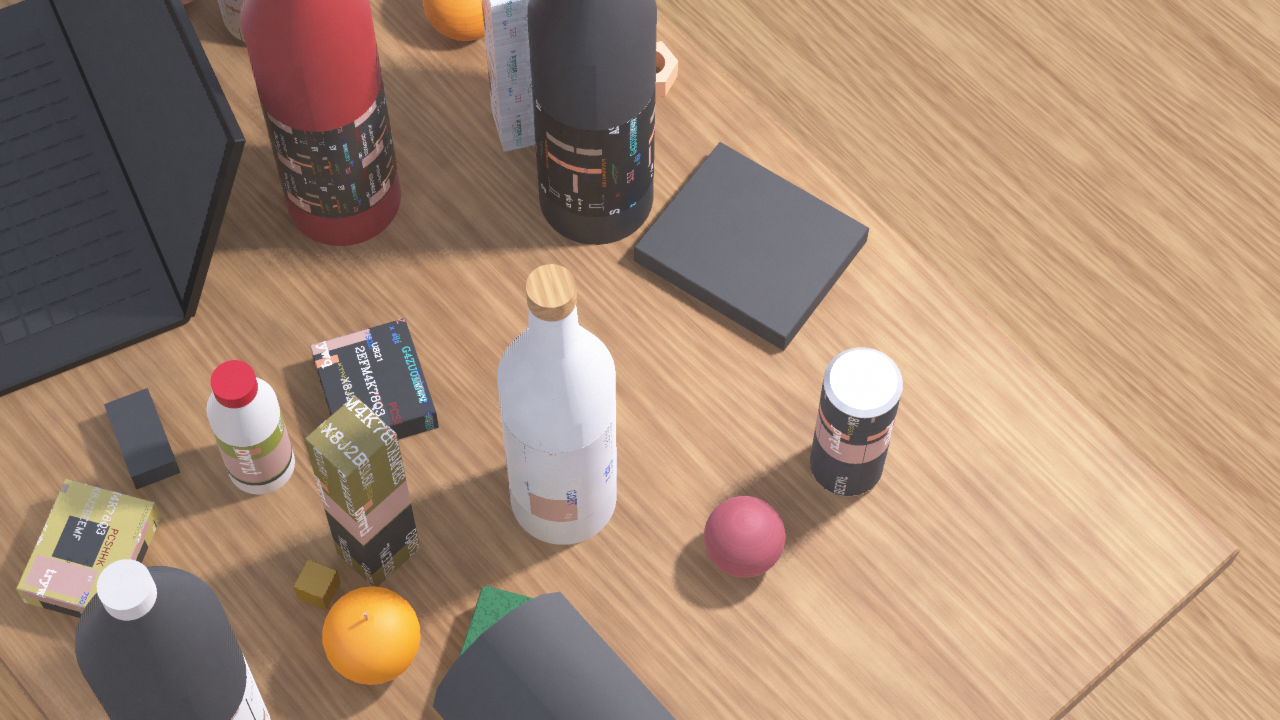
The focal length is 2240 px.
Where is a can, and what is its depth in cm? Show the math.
Location: (855, 421)
Opposite edges: (817, 413), (892, 430)
Apparent span = √((892 − 817)² + (430 − 413)²) = 77 px
Actual span ≈ 5.2 cm
Distance = focal length × actual span / apparent span = 2240 × 5.2 / 77 = 151.3 cm
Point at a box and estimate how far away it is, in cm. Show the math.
Location: (378, 376)
Opposite edges: (326, 401), (422, 371)
Apparent span = √((422 − 326)² + (401 − 371)²) = 101 px
Actual span ≈ 7.2 cm
Distance = focal length × actual span / apparent span = 2240 × 7.2 / 101 = 159.7 cm
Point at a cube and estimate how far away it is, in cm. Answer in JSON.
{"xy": [317, 584], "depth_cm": 154.2}
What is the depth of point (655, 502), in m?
1.597
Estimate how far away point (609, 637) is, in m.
1.548
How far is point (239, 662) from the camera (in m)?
1.344
